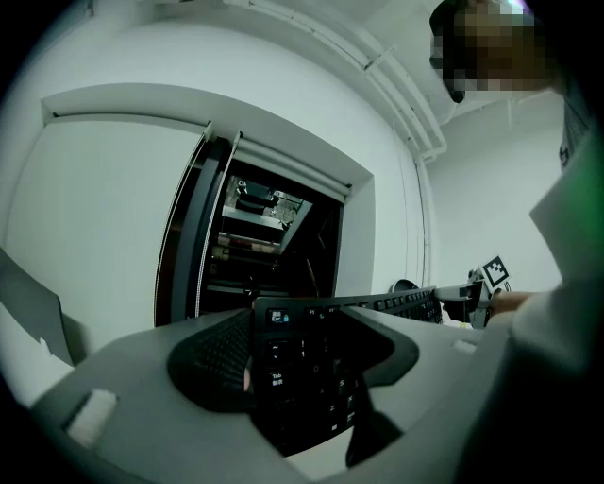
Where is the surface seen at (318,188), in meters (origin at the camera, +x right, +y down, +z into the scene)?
(0.111, -0.292, 0.801)

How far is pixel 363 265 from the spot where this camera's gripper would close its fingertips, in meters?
0.684

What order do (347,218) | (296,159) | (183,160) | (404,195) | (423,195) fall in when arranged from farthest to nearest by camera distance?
(423,195) → (404,195) → (347,218) → (296,159) → (183,160)

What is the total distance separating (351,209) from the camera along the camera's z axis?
86.2 centimetres

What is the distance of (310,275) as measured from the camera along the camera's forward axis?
101.0 cm

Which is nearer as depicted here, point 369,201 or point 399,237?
point 369,201

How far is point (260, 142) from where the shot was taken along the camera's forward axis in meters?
0.600

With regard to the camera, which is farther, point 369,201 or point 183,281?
point 369,201

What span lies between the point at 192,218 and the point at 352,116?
3.666 feet

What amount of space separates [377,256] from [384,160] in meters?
0.754

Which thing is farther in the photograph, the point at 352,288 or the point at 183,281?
the point at 352,288

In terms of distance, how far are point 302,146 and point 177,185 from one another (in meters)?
0.561

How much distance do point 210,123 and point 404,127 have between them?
1.888 metres

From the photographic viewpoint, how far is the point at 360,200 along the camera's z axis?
802 millimetres

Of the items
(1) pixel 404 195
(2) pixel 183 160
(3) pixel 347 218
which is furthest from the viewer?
(1) pixel 404 195

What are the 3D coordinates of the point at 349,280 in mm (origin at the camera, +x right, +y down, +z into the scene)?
(283, 236, 761)

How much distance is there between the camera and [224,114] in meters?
0.440

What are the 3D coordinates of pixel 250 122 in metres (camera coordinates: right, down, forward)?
(-0.208, -0.494, 0.489)

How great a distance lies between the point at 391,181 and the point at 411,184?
2.069 feet

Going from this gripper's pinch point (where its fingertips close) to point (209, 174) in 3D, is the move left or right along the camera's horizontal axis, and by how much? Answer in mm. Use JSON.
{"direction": "left", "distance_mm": 393}

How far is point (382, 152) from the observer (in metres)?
0.901

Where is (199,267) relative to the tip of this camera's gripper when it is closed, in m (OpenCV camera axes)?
(-0.410, 0.062, 0.391)

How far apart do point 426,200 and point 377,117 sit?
1074 mm

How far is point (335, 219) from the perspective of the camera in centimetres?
92.1

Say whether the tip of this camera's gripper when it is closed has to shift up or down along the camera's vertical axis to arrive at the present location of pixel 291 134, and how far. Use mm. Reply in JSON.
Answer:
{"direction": "up", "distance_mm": 517}

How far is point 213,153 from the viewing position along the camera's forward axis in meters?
0.534

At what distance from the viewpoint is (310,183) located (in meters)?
0.775
